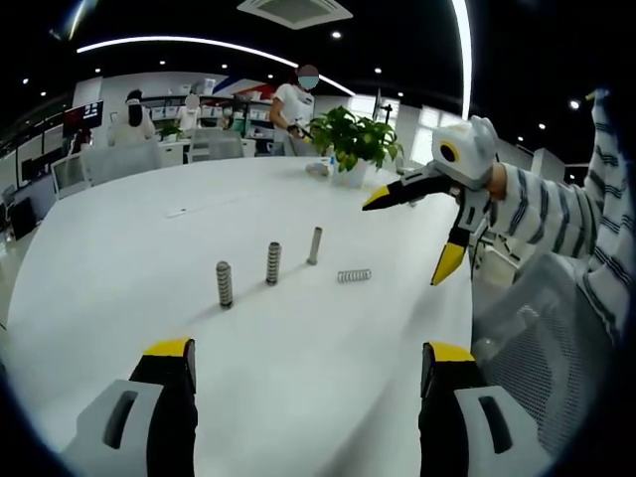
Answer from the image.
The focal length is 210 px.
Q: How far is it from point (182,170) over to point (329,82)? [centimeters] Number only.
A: 584.6
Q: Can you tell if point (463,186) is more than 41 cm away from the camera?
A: No.
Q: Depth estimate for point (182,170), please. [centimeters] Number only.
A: 75.2
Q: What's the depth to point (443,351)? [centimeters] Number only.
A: 8.0
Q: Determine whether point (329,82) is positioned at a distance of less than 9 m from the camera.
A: Yes.
